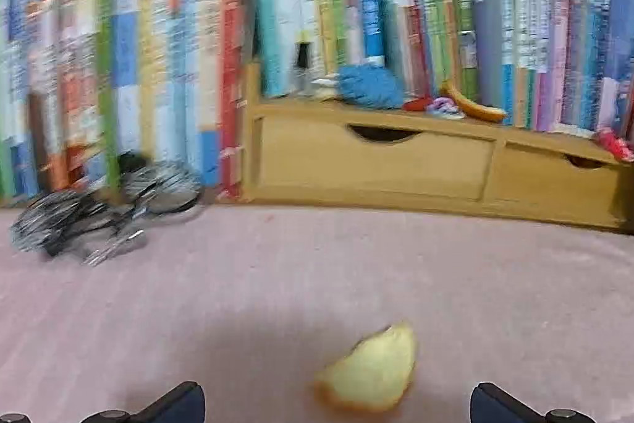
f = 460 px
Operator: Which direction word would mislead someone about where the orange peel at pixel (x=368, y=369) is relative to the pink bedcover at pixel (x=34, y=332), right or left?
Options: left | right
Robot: left
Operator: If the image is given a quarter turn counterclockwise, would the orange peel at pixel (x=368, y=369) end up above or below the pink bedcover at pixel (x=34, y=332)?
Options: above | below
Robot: above
